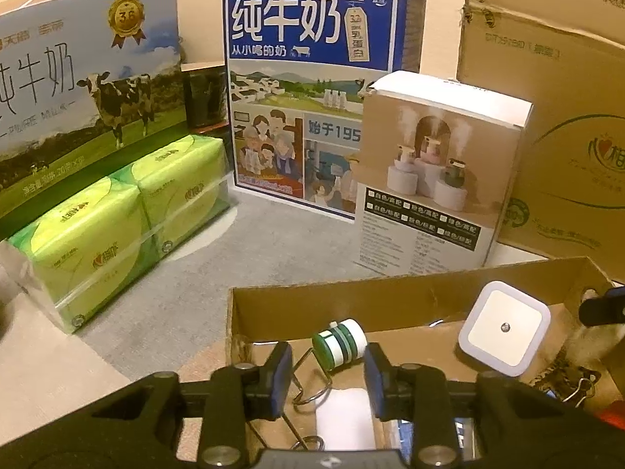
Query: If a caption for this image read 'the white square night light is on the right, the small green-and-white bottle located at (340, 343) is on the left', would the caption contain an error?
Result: No.
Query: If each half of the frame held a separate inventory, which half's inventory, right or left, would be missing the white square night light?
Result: Left.
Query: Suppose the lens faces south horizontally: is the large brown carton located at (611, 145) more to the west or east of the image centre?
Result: West.
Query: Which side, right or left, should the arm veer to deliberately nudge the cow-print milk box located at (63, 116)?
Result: Left.
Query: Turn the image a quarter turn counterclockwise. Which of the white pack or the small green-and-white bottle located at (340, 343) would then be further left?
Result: The small green-and-white bottle.
